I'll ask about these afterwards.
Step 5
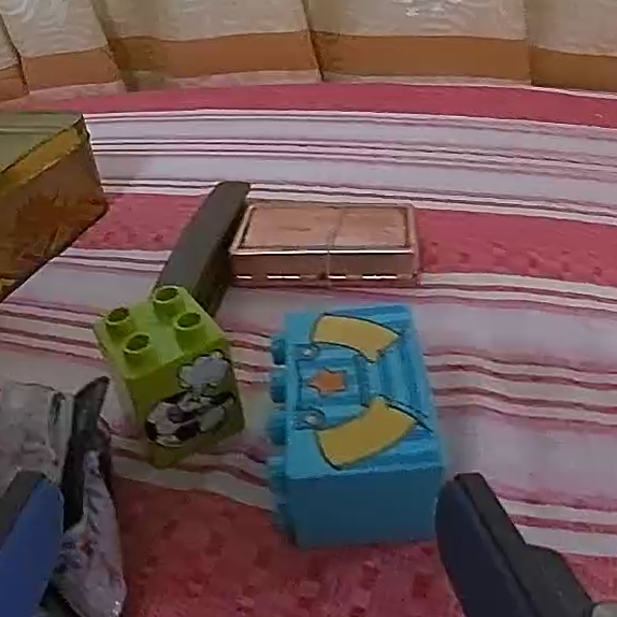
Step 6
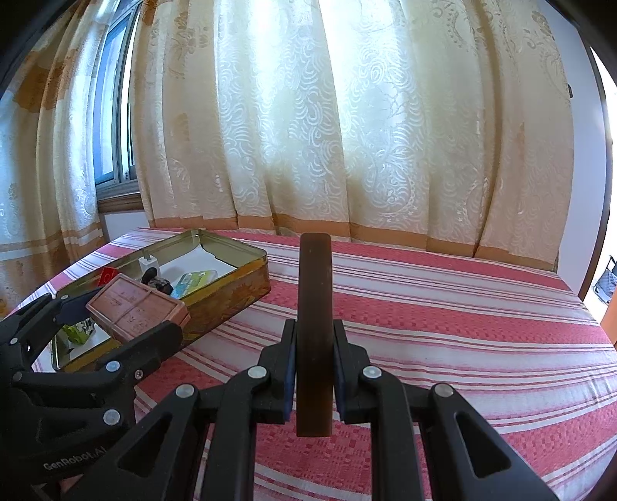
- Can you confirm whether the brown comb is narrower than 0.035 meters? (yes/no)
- Yes
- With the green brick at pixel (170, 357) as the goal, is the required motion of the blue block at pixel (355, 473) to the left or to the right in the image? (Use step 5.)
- Left
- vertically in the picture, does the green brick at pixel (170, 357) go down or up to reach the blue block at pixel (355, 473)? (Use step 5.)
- Down
